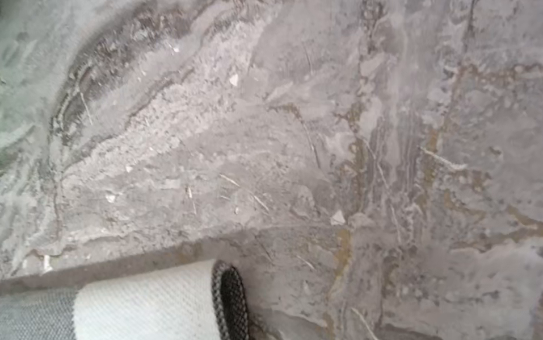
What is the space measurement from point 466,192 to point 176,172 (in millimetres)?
138

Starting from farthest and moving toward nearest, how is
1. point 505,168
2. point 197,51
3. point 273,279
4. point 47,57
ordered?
point 47,57 > point 197,51 > point 273,279 > point 505,168

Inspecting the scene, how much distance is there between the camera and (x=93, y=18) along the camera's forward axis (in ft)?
0.868

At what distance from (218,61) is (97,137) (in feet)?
0.303

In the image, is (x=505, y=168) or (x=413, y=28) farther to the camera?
(x=413, y=28)

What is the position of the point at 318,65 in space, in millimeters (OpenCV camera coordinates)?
(22, -46, 187)

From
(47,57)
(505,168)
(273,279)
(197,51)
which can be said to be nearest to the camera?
(505,168)

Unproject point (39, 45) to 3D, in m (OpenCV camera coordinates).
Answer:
(-0.179, -0.088, 0.285)

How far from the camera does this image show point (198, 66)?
0.217 metres

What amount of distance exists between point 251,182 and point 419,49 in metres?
0.092

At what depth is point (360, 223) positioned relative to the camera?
161mm

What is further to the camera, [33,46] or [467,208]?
[33,46]

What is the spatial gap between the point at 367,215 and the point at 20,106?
10.44 inches

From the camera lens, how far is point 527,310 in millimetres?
133

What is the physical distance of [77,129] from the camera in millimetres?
246

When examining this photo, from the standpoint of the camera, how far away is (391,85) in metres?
0.171

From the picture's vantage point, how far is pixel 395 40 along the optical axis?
175mm

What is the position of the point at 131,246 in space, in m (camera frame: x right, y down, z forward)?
(-0.079, 0.040, 0.206)

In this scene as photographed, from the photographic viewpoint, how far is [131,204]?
0.213m

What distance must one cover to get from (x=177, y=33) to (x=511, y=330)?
211 mm

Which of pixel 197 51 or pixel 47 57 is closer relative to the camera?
pixel 197 51

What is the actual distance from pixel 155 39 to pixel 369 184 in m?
0.157

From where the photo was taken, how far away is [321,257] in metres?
0.164
